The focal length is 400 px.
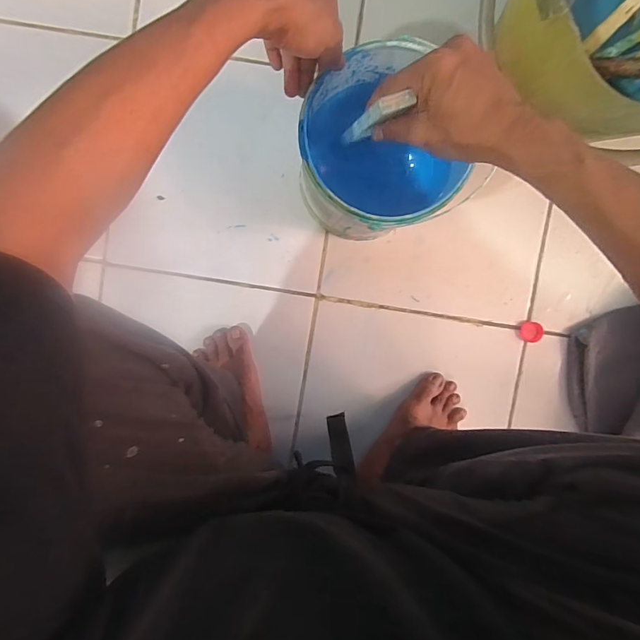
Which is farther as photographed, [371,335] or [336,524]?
[371,335]

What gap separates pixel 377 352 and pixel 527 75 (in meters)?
0.373

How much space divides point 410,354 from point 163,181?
0.433 meters

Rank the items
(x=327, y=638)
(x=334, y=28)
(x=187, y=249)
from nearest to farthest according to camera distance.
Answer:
(x=327, y=638), (x=334, y=28), (x=187, y=249)

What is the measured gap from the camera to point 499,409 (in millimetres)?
623

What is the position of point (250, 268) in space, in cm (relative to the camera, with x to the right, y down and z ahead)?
(-10.3, -7.7, 58.0)

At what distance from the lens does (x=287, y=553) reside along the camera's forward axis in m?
0.265

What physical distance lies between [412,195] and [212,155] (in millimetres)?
280

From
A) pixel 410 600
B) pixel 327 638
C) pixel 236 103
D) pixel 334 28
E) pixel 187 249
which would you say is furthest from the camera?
pixel 187 249

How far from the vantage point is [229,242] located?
0.575m

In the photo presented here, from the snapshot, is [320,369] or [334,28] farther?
[320,369]

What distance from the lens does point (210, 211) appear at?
566 millimetres

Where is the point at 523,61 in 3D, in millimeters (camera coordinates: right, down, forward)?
(213, -275, 425)

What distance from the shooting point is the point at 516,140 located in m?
0.296

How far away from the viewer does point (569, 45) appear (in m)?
0.346

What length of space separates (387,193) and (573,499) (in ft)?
1.293

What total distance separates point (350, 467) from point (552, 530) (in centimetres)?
19.1

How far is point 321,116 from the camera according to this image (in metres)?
0.487

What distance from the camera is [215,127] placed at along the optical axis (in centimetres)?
53.0

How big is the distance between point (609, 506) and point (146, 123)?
369 millimetres

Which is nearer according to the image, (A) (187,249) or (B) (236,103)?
(B) (236,103)

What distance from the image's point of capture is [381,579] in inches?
10.51

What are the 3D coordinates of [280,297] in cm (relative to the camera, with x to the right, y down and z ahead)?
(-5.8, -3.4, 58.2)
